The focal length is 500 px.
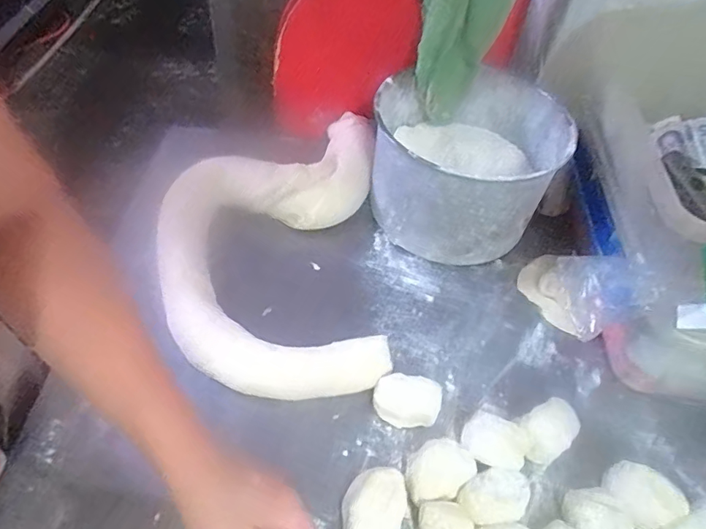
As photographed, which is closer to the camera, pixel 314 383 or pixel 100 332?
pixel 100 332

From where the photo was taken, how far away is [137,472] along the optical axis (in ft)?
1.396

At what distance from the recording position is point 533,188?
19.66 inches

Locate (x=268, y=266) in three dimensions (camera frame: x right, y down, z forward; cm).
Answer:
(-9.5, 0.2, 57.0)

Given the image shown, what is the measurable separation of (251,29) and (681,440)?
1.114m

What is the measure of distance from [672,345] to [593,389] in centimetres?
10.2

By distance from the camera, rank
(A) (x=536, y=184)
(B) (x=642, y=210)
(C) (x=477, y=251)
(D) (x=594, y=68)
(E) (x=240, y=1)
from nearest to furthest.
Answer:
1. (B) (x=642, y=210)
2. (A) (x=536, y=184)
3. (C) (x=477, y=251)
4. (D) (x=594, y=68)
5. (E) (x=240, y=1)

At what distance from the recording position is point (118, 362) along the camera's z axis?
0.323 meters

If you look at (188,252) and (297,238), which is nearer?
(188,252)

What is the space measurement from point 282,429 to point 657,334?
1.115 ft

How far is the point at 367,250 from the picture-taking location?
1.962ft

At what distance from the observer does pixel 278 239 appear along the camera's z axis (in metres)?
0.593

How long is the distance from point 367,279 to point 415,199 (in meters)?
0.106

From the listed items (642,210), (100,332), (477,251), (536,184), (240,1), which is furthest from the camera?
(240,1)

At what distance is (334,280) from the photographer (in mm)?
572

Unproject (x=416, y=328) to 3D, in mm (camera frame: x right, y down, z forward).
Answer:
(67, 68, 536)

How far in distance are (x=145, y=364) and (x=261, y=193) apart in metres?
0.304

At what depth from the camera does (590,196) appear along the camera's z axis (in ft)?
1.788

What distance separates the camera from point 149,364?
0.332 m

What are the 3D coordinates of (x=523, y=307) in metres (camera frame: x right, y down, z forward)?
(0.192, 0.048, 0.566)

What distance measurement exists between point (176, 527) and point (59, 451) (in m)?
0.128

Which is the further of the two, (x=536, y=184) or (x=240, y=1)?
(x=240, y=1)

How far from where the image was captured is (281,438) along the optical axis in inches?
17.86
